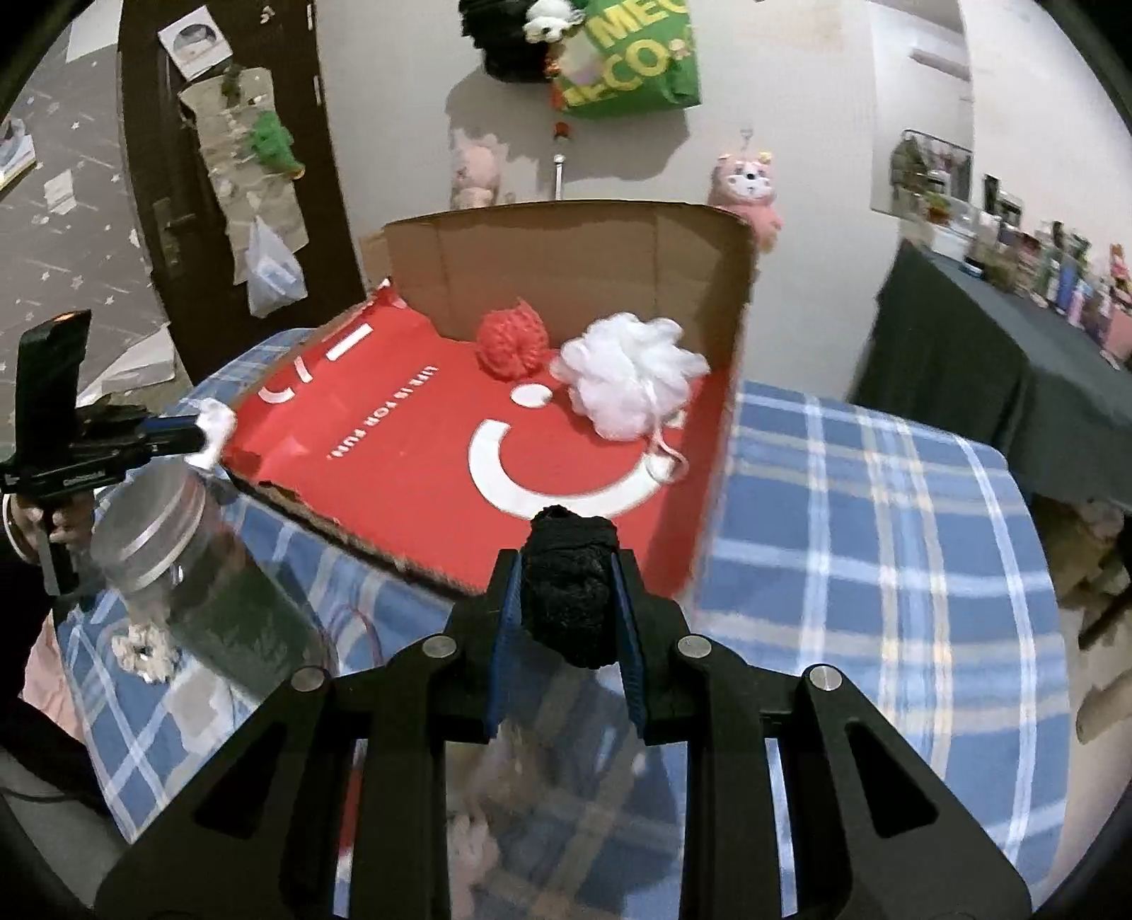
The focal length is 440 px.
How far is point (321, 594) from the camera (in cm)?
21.6
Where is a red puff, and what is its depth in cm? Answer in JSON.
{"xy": [513, 340], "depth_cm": 33.7}
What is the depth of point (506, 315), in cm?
34.2
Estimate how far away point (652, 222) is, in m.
0.296
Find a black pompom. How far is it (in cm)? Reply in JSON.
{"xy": [567, 550], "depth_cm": 11.3}
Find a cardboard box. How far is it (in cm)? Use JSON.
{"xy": [379, 432], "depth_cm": 33.0}
